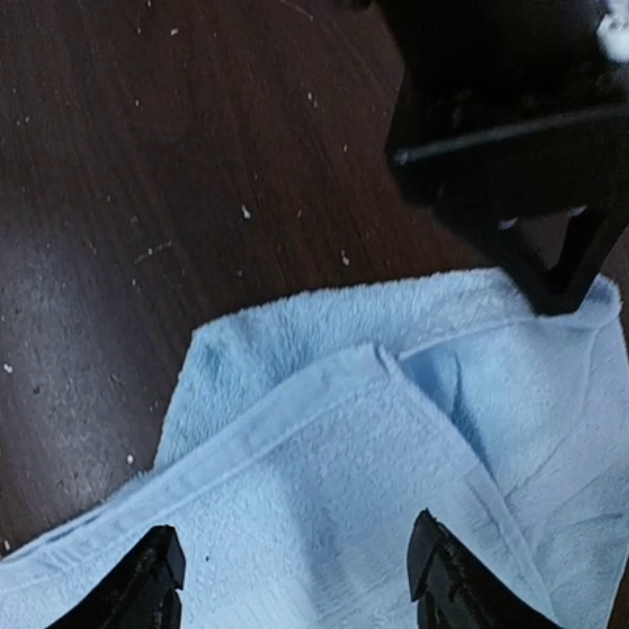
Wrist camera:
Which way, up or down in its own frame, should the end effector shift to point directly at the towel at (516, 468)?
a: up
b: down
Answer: b
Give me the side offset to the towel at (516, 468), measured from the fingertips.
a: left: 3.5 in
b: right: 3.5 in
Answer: b
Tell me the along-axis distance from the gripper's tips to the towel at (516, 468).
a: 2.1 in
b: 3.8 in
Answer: a
